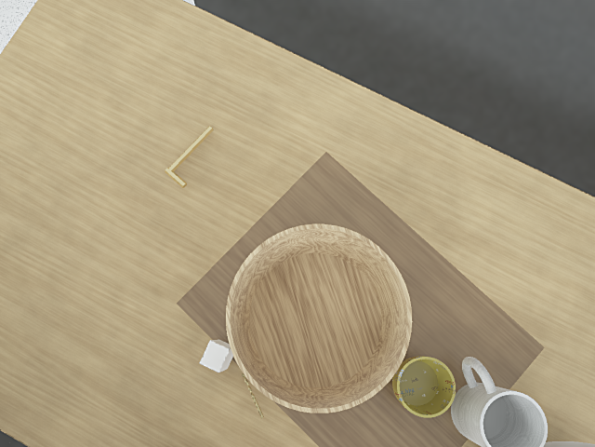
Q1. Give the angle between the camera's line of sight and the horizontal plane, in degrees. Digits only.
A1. 78

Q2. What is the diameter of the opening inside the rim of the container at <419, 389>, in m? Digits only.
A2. 0.059

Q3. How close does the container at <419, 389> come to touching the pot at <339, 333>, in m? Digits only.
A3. 0.017

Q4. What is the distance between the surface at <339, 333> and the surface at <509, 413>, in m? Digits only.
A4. 0.214

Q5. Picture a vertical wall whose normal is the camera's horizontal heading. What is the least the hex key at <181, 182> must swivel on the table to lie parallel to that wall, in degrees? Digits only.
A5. 49

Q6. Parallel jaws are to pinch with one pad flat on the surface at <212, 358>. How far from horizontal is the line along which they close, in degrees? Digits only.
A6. 90

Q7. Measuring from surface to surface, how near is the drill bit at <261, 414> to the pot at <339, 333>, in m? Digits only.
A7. 0.023

